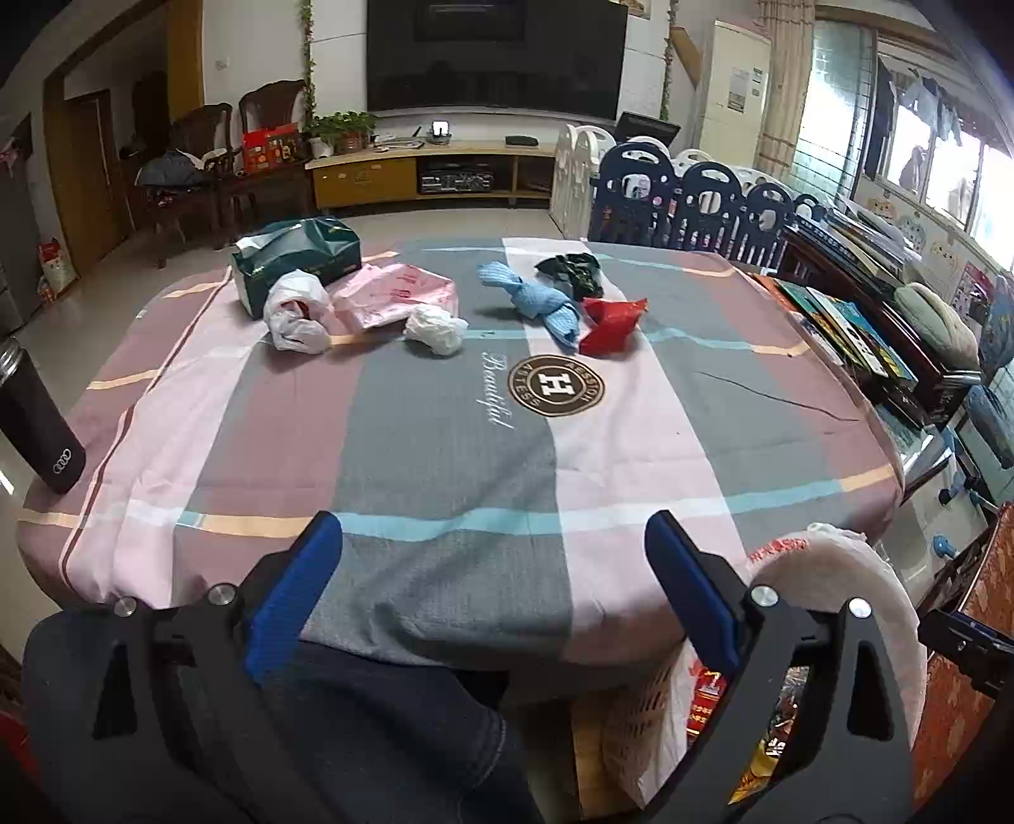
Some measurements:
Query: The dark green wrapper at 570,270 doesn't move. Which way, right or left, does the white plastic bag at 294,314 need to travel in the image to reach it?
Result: right
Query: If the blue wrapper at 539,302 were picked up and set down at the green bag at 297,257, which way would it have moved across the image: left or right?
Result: left
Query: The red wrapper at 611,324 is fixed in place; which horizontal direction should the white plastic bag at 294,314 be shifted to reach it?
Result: right
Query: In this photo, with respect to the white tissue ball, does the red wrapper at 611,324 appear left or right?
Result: right
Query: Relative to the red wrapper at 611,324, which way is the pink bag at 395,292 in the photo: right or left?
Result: left
